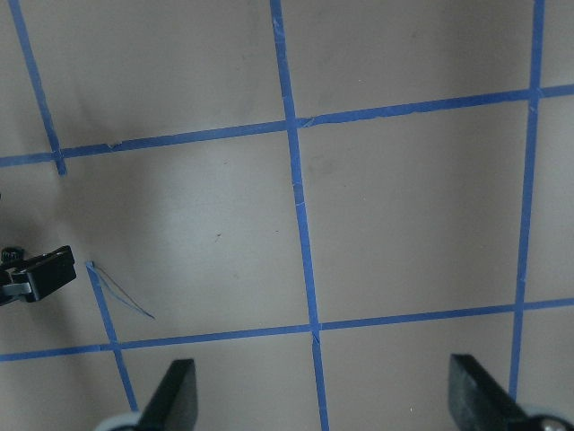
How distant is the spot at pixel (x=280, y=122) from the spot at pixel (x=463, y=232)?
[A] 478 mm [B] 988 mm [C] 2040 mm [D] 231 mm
D
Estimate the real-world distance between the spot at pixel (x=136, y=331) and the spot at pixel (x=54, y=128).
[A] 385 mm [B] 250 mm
B
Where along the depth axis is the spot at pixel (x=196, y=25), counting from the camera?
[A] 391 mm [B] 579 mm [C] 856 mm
A
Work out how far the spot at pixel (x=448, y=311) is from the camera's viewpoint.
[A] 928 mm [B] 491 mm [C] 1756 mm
B
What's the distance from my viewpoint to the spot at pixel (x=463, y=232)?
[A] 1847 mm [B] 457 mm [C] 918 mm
B
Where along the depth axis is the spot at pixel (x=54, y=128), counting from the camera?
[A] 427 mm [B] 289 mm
A
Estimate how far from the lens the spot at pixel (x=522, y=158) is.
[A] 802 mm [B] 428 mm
B
